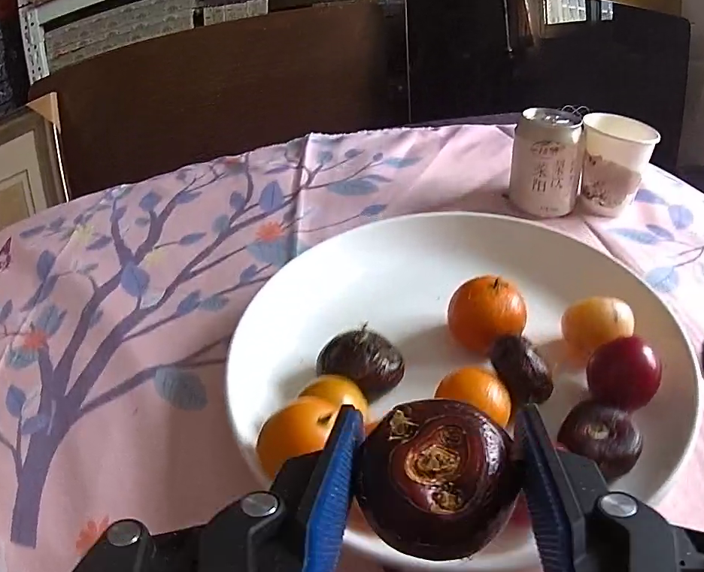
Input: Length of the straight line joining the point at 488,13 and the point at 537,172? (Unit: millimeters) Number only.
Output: 831
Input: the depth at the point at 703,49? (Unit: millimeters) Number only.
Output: 1040
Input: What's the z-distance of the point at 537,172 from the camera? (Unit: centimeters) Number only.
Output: 36.7
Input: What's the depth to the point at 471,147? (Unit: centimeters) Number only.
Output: 51.6
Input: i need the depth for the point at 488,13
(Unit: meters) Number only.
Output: 0.954
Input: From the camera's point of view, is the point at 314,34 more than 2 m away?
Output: no
